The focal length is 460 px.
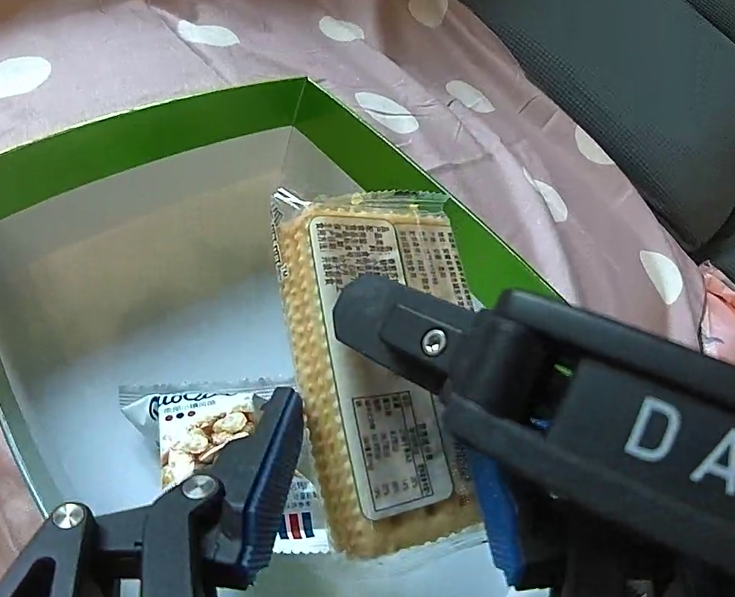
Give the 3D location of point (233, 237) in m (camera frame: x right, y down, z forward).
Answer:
(-0.074, -0.033, 0.244)

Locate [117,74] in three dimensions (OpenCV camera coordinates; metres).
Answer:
(-0.205, -0.178, 0.298)

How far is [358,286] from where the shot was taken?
0.11 meters

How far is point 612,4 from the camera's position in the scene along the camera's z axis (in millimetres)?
516

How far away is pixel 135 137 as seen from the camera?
18.7 cm

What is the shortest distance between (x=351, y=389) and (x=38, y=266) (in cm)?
18.4

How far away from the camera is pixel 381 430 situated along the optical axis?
0.11 metres

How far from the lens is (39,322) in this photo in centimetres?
17.3

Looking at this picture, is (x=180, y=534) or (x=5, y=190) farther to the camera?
(x=5, y=190)

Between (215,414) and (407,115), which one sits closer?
(215,414)

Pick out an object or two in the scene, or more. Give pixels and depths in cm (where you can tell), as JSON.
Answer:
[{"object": "grey sofa", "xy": [649, 22], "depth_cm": 50.4}, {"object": "small nut packet", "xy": [198, 433], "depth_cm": 12.9}, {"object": "clear-wrapped cracker pack", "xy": [355, 248]}, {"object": "green-rimmed box", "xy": [127, 142], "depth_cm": 18.6}]

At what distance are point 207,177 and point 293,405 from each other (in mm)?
180

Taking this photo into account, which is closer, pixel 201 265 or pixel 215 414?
pixel 215 414

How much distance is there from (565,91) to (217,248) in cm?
53.2

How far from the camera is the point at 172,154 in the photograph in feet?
0.69

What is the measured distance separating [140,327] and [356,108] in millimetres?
282

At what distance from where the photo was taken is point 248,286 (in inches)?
8.98

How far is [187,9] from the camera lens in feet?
1.26
